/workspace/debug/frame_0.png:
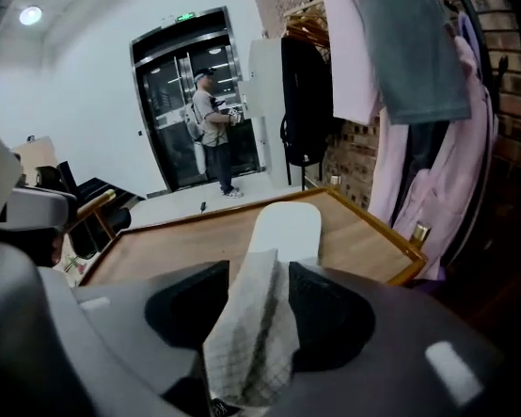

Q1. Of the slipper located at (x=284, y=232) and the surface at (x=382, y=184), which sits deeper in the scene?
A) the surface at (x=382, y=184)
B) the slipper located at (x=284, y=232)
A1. A

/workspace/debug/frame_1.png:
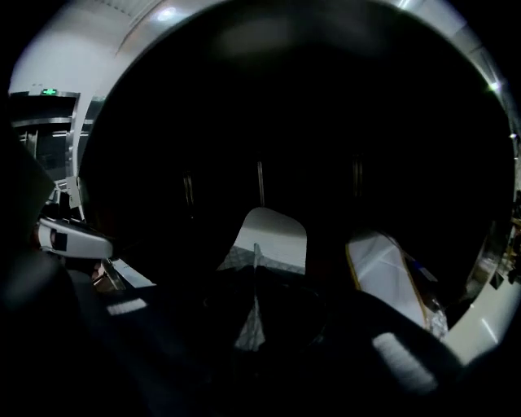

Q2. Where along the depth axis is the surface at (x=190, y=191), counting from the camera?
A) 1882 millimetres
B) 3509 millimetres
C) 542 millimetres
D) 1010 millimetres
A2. C

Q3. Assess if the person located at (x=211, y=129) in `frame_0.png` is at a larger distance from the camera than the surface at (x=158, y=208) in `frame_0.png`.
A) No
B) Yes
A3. A

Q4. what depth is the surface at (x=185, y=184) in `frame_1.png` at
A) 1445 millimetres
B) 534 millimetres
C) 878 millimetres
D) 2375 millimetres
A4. B

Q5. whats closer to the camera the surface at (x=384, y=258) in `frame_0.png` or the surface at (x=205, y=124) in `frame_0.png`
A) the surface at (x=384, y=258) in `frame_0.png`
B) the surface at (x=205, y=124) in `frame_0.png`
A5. A

